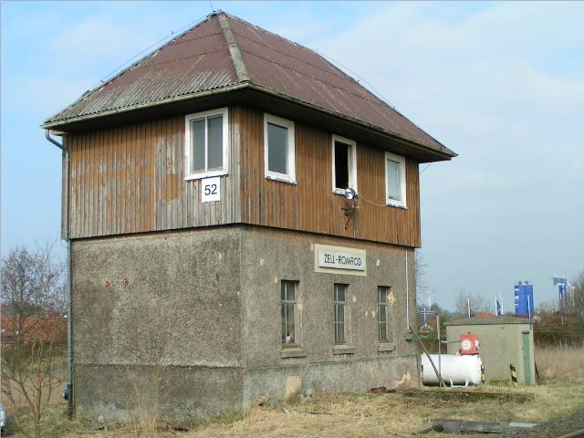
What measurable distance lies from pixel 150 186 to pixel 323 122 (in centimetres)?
394

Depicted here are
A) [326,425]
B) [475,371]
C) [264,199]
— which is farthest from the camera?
[475,371]

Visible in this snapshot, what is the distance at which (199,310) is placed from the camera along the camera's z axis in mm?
15445

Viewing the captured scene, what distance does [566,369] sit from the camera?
2581 cm

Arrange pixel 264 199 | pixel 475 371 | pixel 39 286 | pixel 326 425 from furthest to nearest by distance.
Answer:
pixel 39 286
pixel 475 371
pixel 264 199
pixel 326 425

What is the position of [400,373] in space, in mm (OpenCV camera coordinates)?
(2686, 3842, 19844)

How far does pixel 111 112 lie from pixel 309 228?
15.5 ft

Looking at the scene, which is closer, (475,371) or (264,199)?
(264,199)

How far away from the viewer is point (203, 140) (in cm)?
1579

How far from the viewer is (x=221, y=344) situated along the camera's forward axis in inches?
593

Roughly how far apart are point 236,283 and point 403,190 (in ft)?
23.8

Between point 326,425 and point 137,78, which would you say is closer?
point 326,425

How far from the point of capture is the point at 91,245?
57.0 ft

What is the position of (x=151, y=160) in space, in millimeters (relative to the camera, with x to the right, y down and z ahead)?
(-2906, -1213, 16469)

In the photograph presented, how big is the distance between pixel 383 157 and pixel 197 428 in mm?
8721

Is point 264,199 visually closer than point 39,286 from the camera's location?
Yes

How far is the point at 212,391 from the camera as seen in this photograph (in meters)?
14.9

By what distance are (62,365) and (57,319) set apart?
5.00ft

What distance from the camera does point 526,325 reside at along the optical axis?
23.1 meters

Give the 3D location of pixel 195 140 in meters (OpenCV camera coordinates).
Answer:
(-1.92, -1.57, 15.92)

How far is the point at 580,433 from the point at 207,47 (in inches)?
418

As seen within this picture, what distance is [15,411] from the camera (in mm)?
12656

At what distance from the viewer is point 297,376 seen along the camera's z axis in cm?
1609
